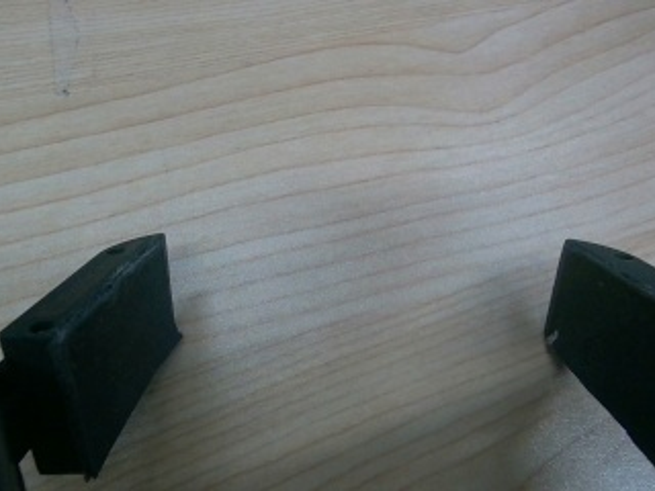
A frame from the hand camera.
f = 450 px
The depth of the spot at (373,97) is 13.1 cm.
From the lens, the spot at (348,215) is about 11.4 cm away.
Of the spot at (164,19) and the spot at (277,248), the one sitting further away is the spot at (164,19).
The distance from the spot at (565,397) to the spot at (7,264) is 13.2 cm.
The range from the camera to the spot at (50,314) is 6.2 cm.
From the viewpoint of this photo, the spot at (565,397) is 9.6 cm away.
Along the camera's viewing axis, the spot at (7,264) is 10.6 cm out.
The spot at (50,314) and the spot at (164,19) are 11.9 cm apart.
